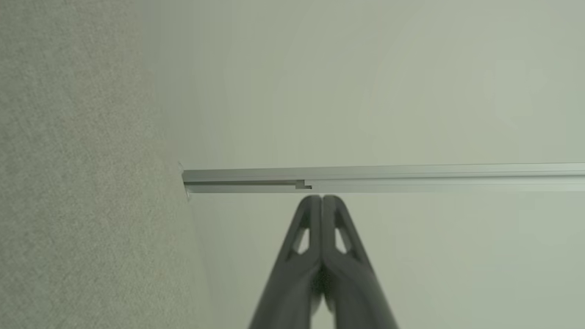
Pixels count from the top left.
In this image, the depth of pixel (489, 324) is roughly 0.869 meters.
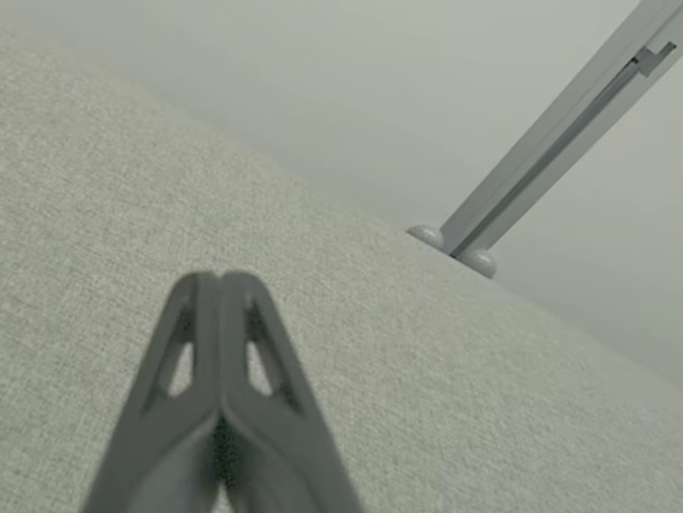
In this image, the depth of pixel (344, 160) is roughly 0.779 meters.
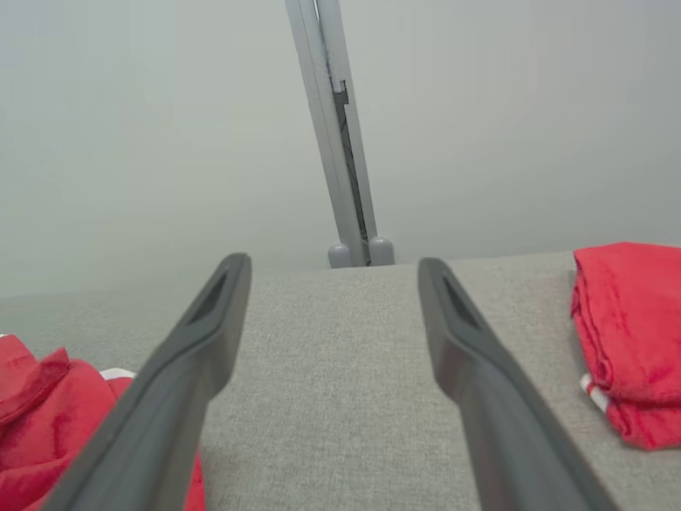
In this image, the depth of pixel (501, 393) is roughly 0.072 meters.
